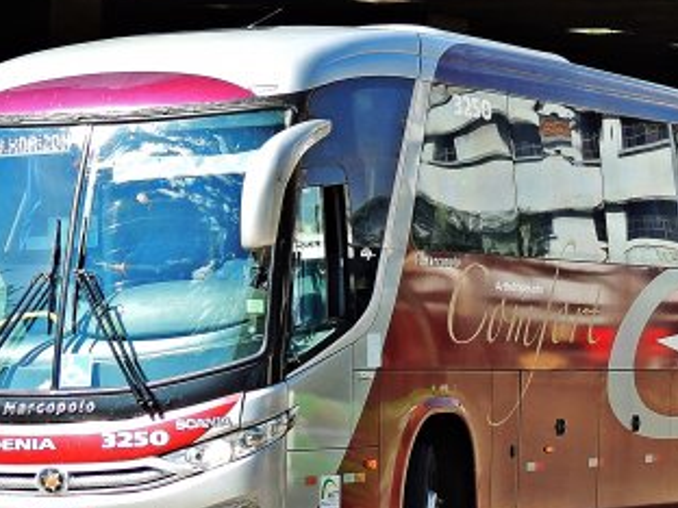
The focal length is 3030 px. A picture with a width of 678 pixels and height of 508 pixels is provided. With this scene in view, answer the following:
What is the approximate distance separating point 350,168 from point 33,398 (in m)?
2.31

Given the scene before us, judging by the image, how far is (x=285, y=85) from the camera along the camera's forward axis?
1720 cm

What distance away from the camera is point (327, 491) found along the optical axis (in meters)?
17.2

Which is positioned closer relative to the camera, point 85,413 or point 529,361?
point 85,413

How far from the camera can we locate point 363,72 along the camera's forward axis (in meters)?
17.9

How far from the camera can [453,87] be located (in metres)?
18.9

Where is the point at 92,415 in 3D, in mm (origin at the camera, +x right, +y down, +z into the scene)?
(-1360, 892, 16736)

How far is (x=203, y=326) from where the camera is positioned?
16.8 m

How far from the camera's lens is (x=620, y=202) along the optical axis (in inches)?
848

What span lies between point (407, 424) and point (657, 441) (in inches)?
183

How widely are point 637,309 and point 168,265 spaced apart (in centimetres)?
587

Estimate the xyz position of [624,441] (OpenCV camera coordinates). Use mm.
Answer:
(2036, 1339, 21580)

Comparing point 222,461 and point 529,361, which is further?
point 529,361

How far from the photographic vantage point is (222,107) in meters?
17.3

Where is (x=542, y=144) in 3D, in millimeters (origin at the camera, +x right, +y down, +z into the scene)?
(1358, -733, 20206)

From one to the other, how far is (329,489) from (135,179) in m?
2.07

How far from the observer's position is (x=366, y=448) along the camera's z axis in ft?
57.5

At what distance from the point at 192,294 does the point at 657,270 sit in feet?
20.6

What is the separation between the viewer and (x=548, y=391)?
796 inches

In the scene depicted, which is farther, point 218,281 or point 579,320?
point 579,320

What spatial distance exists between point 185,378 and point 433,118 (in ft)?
9.06
